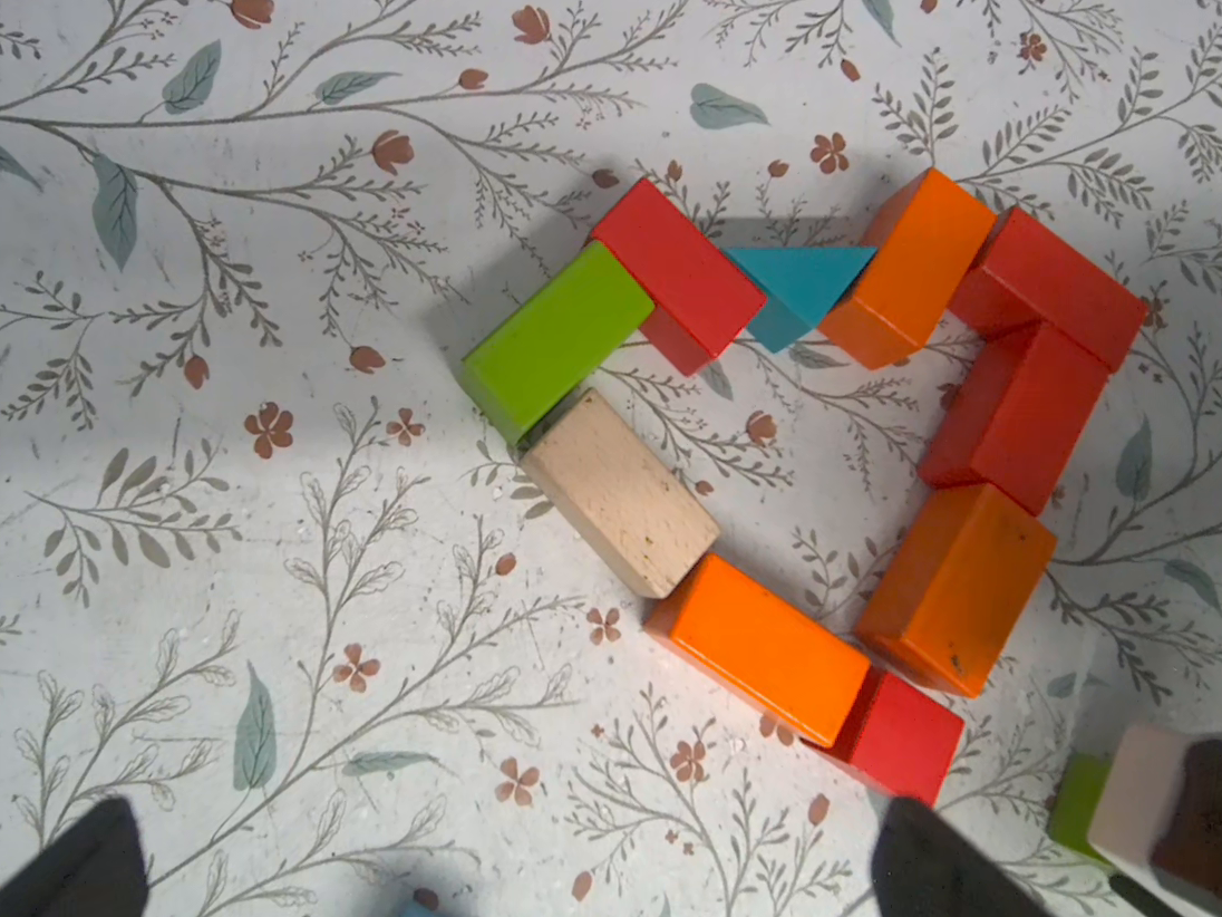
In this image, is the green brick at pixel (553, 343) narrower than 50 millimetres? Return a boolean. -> true
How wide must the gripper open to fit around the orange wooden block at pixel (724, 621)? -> 30 millimetres or so.
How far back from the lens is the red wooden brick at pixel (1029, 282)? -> About 263 millimetres from the camera.
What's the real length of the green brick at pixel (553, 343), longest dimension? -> Looks like 63 millimetres.
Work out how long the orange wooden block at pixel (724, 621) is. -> My estimate is 62 millimetres.
